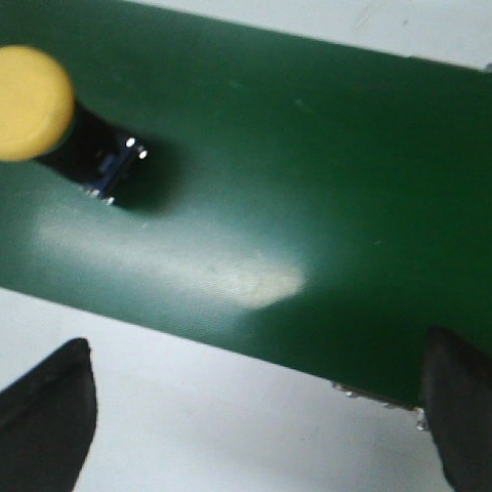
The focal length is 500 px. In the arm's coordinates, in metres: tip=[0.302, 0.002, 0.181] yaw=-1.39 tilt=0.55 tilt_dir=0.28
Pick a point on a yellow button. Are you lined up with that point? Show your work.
Yellow button: pixel (14, 96)
Going straight down, the gripper lands at: (279, 353)
Gap right in the image: about -0.071 m
Gap up in the image: about 0.077 m
Image right, in the arm's axes = (cos(yaw), sin(yaw)) = (cos(-1.39), sin(-1.39)) = (0.180, -0.984)
Image up, in the arm's axes = (-sin(yaw), cos(yaw)) = (0.984, 0.180)
Move = gap right * image right + gap up * image up = -0.071 * (0.180, -0.984) + 0.077 * (0.984, 0.180) = (0.063, 0.084) m
Target = tip + move = (0.302, 0.002) + (0.063, 0.084) = (0.365, 0.086) m
Distance to move = sqrt(0.063^2 + 0.084^2) = 0.105 m
Lined up (within 0.02 m)? 0.105 >= 0.02, so no
